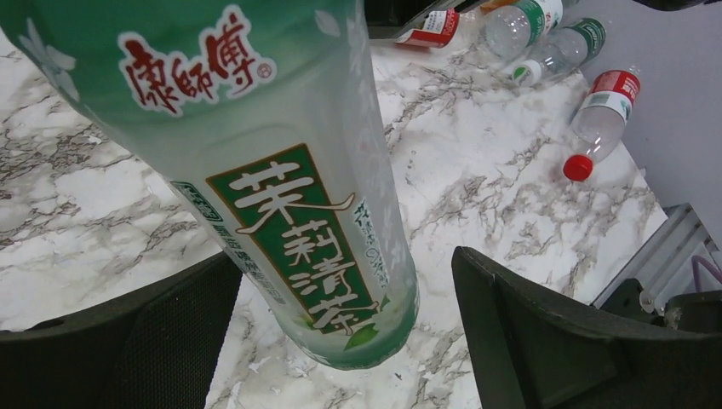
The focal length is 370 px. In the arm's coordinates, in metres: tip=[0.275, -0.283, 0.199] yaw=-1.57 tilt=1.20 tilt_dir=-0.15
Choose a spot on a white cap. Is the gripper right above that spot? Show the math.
White cap: pixel (527, 70)
Spot straight below the gripper: (346, 255)
Offset right in the picture ≈ 0.292 m
Offset up in the picture ≈ 0.276 m
Picture right, in the arm's axes = (cos(yaw), sin(yaw)) = (cos(-1.57), sin(-1.57)) = (0.001, -1.000)
Picture up, in the arm's axes = (-sin(yaw), cos(yaw)) = (1.000, 0.001)
Move = offset right * picture right + offset up * picture up = 0.292 * (0.001, -1.000) + 0.276 * (1.000, 0.001) = (0.276, -0.292) m
Target = tip + move = (0.275, -0.283) + (0.276, -0.292) = (0.551, -0.575) m
Length of the move = sqrt(0.276^2 + (-0.292)^2) = 0.402 m
Lined up (within 0.02 m)? 0.402 >= 0.02, so no
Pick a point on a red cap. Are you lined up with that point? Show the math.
Red cap: pixel (577, 166)
Spot straight below the gripper: (346, 255)
Offset right in the picture ≈ 0.363 m
Offset up in the picture ≈ 0.159 m
Picture right, in the arm's axes = (cos(yaw), sin(yaw)) = (cos(-1.57), sin(-1.57)) = (0.001, -1.000)
Picture up, in the arm's axes = (-sin(yaw), cos(yaw)) = (1.000, 0.001)
Move = offset right * picture right + offset up * picture up = 0.363 * (0.001, -1.000) + 0.159 * (1.000, 0.001) = (0.159, -0.363) m
Target = tip + move = (0.275, -0.283) + (0.159, -0.363) = (0.434, -0.646) m
Length of the move = sqrt(0.159^2 + (-0.363)^2) = 0.396 m
Lined up (within 0.02 m)? 0.396 >= 0.02, so no
